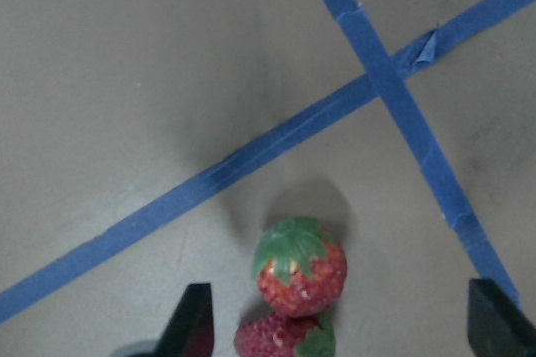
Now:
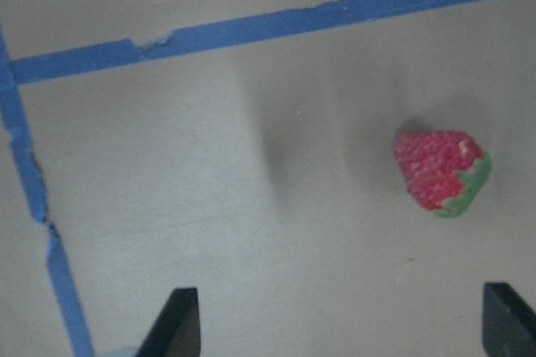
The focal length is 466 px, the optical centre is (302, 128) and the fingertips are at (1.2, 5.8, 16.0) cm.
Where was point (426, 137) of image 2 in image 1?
[248, 336]
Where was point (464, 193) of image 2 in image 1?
out of view
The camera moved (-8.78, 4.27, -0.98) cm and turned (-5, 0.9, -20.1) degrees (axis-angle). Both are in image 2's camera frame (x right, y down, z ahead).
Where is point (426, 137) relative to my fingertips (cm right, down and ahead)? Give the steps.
Match in image 1: (248, 336)
Lens distortion: small
Corrected for the turn = (248, 336) rotated by (5, -0.9, 20.1) degrees = (183, 259)
Shift in x = 183 − 426 = -243 px
Pixels from centre = 183 − 302 = -119 px
Depth = (focal length × move right − pixels from centre × move ahead) / shift = (466 × (-8.78) − (-119) × (-0.98)) / (-243) = (-4091.48 − 116.62) / (-243) = -4208.1 / (-243) = 17.3 cm
Right of the camera = (x − centre x) × depth / focal length = (426 − 302) × 17.3 / 466 = 4.6 cm
Down from the camera = (y − centre y) × depth / focal length = (137 − 128) × 17.3 / 466 = 0.3 cm
From the fingertips = (right, down, depth) − fingertips = (4.6, 0.3, 17.3) − (1.2, 5.8, 16.0) = (3.4, -5.5, 1.3) cm
Between the fingers? no
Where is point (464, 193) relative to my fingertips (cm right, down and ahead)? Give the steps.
Match in image 1: out of view, so can't triangulate
Estimated depth ≈ 16.5 cm
Right of the camera = (x − centre x) × depth / focal length = (464 − 302) × 16.5 / 466 = 5.7 cm
Down from the camera = (y − centre y) × depth / focal length = (193 − 128) × 16.5 / 466 = 2.3 cm
From the fingertips = (right, down, depth) − fingertips = (5.7, 2.3, 16.5) − (1.2, 5.8, 16.0) = (4.5, -3.5, 0.5) cm
Between the fingers? no
